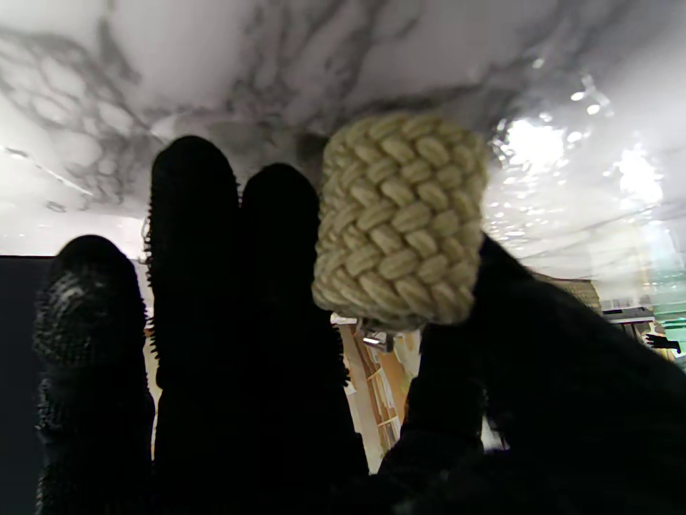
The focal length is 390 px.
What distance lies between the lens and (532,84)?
75 mm

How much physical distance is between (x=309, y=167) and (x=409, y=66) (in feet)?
0.121

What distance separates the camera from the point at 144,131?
7.3 centimetres

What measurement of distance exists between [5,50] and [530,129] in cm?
9.7

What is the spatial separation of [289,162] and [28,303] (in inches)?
4.85

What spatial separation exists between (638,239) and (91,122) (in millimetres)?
247

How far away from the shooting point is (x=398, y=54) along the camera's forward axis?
6.3 cm

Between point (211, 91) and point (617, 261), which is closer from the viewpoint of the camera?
point (211, 91)

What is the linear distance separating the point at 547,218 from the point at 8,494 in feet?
0.726

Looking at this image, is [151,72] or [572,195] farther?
[572,195]

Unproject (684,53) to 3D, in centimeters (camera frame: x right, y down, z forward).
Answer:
(5.7, -3.4, 7.2)

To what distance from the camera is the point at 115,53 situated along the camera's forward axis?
0.176 ft

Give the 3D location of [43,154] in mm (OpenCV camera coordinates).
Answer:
(-63, -22, 76)

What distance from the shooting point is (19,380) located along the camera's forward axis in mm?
129

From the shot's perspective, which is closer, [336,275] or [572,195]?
[336,275]

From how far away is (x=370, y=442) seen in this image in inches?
35.92

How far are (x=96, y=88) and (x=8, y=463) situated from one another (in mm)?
142

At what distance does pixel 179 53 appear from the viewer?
0.055m

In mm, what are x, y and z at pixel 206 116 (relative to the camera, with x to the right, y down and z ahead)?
(-26, -26, 71)

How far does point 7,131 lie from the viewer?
0.218 ft

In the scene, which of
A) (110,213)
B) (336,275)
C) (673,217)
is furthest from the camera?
(673,217)

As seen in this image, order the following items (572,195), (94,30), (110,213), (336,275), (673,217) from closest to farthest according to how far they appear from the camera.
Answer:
(94,30) < (336,275) < (110,213) < (572,195) < (673,217)

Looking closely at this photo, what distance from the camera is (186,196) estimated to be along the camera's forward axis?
72mm
